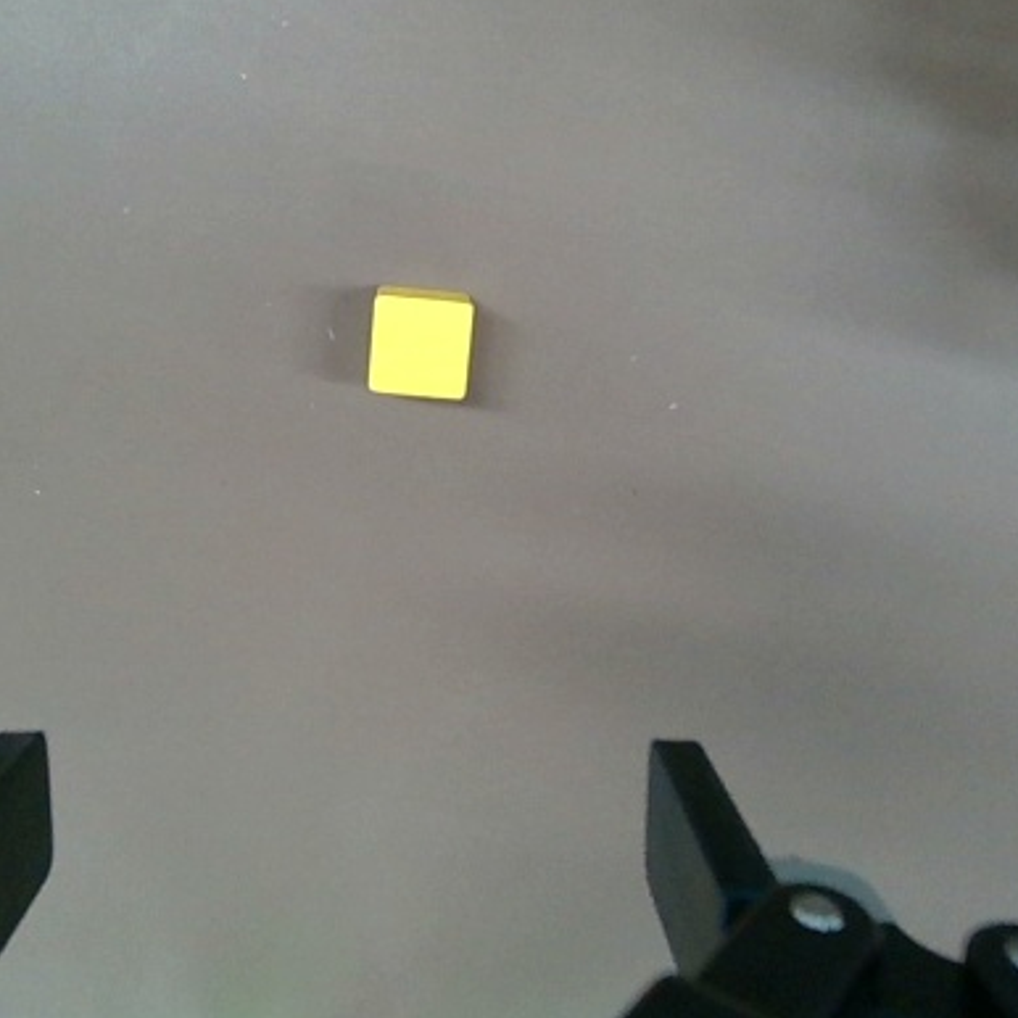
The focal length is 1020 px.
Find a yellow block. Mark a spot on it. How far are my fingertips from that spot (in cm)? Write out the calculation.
Where the fingertips would meet: at (358, 766), depth ≈ 16.4 cm
Yellow block: at (423, 325), depth ≈ 52.8 cm
Forward = object depth - fingertip depth = 52.8 - 16.4 = 36.4 cm
Right of the fingertips ≈ 0.9 cm
Down from the fingertips ≈ -9.5 cm
Total distance = sqrt(forward^2 + right^2 + down^2) = sqrt(36.4^2 + 0.9^2 + (-9.5)^2) = 37.6 cm
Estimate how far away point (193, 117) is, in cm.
53.6
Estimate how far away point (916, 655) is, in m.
0.592
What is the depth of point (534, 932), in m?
0.635
